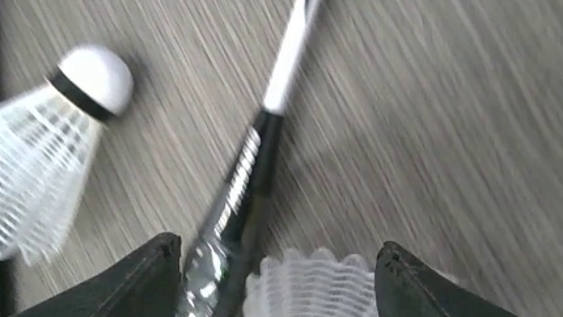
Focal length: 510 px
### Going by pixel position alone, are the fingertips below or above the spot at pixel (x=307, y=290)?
The fingertips appear above the spot at pixel (x=307, y=290) in the picture.

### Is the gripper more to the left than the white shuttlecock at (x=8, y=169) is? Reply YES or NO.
NO.

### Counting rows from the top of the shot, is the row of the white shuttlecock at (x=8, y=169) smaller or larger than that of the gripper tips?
The row number is smaller for the white shuttlecock at (x=8, y=169).

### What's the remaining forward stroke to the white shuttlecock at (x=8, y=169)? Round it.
Around 4 cm forward.

